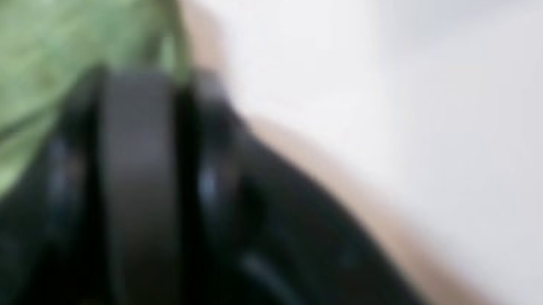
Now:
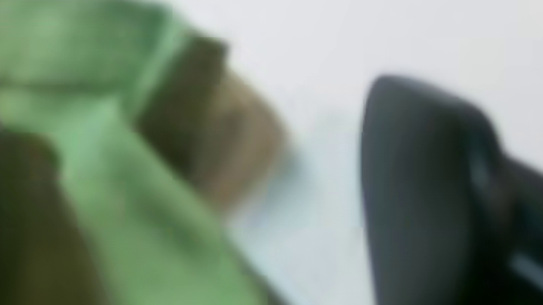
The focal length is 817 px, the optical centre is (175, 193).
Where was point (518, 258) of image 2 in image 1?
on the gripper
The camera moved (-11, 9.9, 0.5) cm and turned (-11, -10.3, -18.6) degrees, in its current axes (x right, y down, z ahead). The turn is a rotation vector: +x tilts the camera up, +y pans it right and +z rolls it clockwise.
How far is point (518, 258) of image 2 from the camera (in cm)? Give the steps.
Same point in image 1: it moves with the camera, so can't triangulate
Depth by eye: about 7.8 cm
